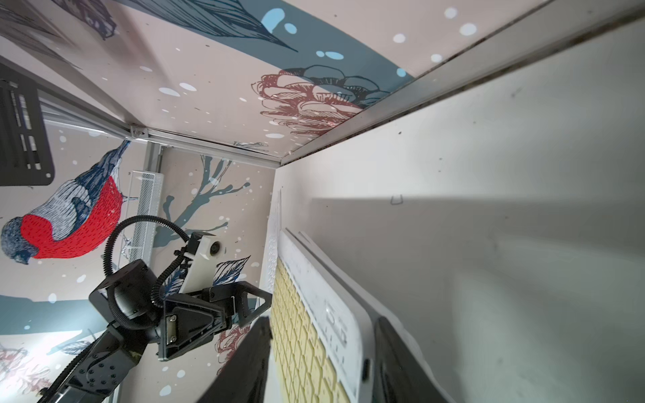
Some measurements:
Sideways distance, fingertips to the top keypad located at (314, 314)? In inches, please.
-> Left 0.2 in
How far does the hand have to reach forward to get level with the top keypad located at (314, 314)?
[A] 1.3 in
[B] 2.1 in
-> A
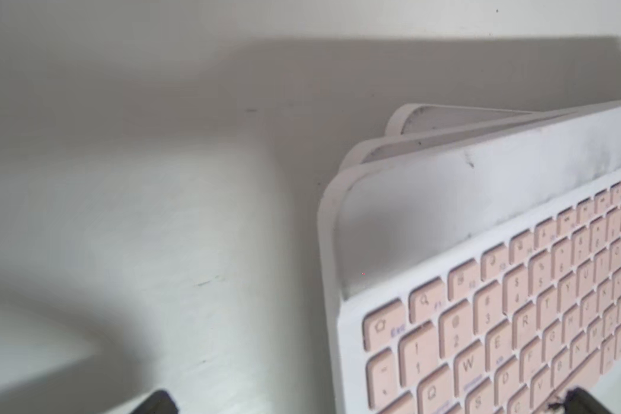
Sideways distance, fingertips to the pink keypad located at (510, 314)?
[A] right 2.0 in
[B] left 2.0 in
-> A
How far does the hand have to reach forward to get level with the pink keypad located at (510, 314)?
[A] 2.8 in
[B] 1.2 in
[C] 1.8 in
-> C
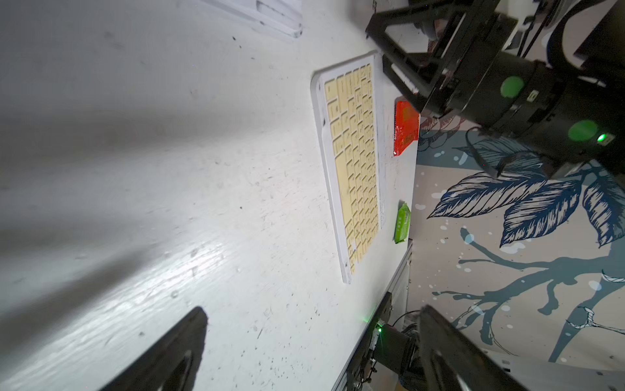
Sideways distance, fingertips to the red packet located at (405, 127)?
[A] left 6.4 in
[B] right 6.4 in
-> B
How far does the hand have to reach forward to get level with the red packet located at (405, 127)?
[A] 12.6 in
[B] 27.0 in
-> A
